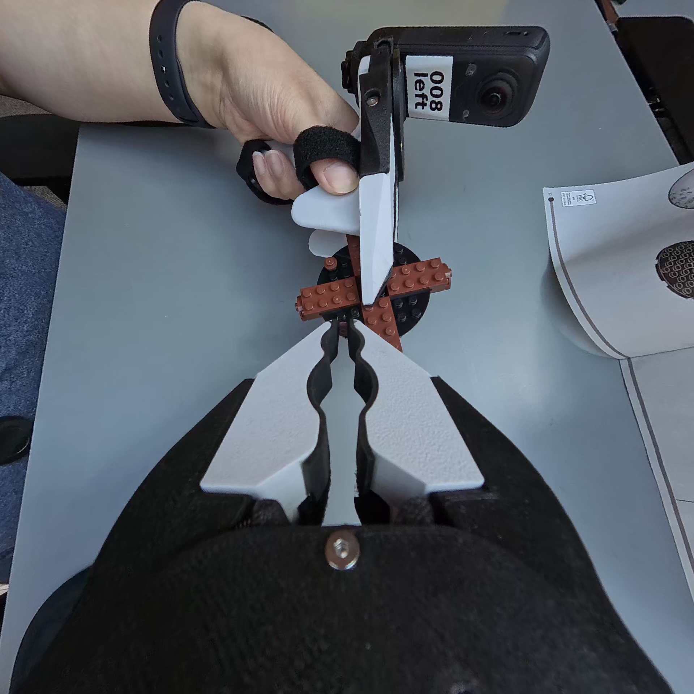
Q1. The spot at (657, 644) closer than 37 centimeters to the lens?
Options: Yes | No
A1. Yes

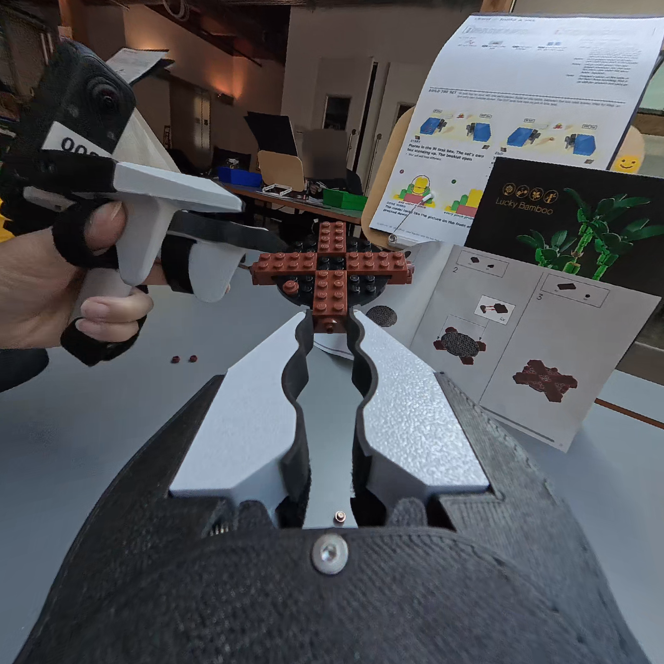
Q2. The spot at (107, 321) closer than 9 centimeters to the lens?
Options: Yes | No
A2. No

